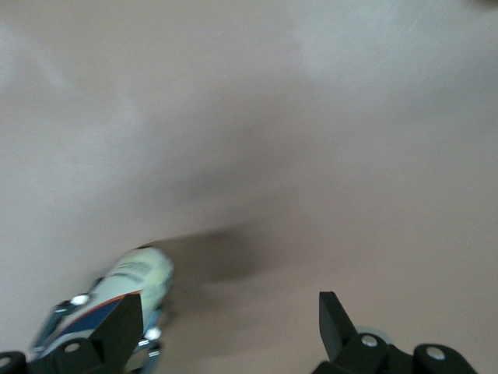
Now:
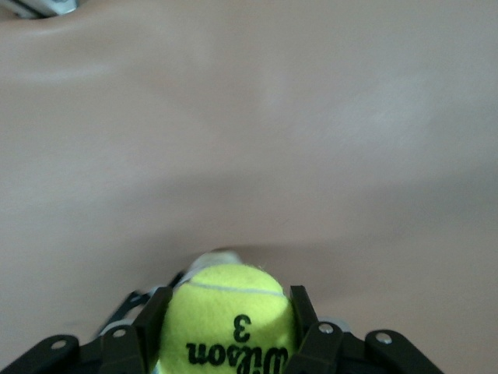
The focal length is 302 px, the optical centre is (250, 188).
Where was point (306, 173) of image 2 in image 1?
[194, 165]
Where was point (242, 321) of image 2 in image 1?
out of view
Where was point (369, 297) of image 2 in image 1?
[284, 269]
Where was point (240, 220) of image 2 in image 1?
[147, 217]
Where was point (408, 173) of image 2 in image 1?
[295, 148]
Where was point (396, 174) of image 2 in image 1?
[283, 152]
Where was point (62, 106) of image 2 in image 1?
out of view
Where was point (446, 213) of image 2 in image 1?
[343, 183]
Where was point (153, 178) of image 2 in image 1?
[61, 192]
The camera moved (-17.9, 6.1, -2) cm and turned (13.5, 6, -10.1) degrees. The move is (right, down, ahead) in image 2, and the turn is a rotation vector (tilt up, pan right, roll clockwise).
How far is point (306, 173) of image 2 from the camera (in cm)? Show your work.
Match in image 1: (194, 165)
Lens distortion: small
Corrected for the turn = (194, 165) rotated by (-13.5, -6, 10.1) degrees = (159, 224)
Shift in x = 159 - 306 = -147 px
Pixels from centre = 159 - 250 = -91 px
Depth = (focal length * move right - pixels from centre * move ahead) / shift = (302 * (-17.9) - (-91) * (-2)) / (-147) = (-5405.8 - 182) / (-147) = -5587.8 / (-147) = 38.0 cm
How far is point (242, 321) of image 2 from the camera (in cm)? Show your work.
Match in image 1: out of view, so can't triangulate
Estimated depth: about 12.0 cm
